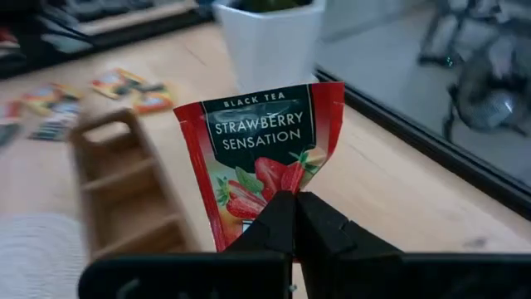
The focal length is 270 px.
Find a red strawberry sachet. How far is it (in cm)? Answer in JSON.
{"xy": [260, 135], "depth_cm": 11.4}
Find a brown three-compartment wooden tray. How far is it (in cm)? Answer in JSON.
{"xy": [135, 223], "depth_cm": 27.2}
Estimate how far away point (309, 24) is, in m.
0.313
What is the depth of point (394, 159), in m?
0.329
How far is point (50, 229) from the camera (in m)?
0.269
